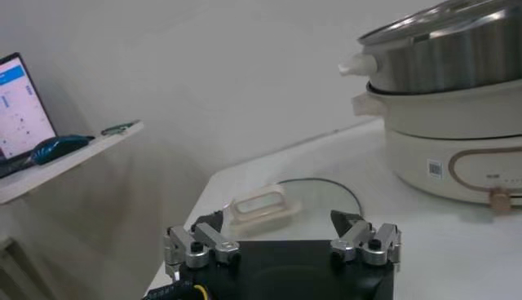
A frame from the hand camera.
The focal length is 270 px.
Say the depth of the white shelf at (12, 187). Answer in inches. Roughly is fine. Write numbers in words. fourteen inches
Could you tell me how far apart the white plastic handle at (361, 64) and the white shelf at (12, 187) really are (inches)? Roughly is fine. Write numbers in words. twenty inches
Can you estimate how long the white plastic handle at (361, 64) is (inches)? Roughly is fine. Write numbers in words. two inches
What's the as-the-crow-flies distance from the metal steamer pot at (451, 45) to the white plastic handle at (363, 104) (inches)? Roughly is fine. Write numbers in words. six inches
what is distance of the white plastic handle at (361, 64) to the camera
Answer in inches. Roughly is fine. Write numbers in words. fourteen inches
